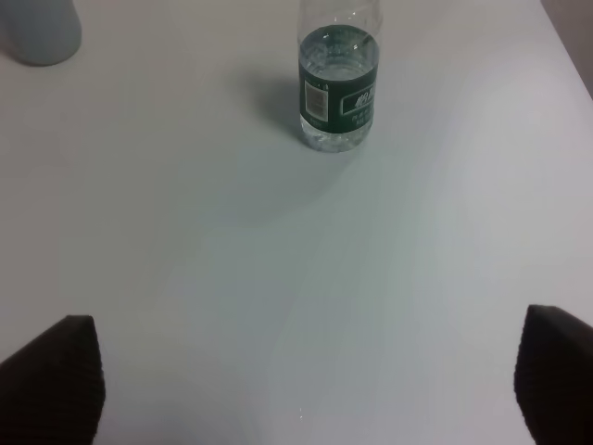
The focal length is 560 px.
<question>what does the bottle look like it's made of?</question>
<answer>It looks like clear plastic.</answer>
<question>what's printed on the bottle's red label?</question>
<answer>Label's dark green, not red.</answer>
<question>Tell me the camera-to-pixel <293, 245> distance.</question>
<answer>14.3 inches.</answer>
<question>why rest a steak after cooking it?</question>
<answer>Resting helps the meat hold on to its juices when you cut it.</answer>
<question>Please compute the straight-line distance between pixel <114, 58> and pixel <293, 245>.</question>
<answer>9.4 inches.</answer>
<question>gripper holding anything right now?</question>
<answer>No, the jaws are open with nothing between them.</answer>
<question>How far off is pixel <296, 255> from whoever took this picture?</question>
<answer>14.1 inches.</answer>
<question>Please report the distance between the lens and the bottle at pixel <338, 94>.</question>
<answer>14.2 inches.</answer>
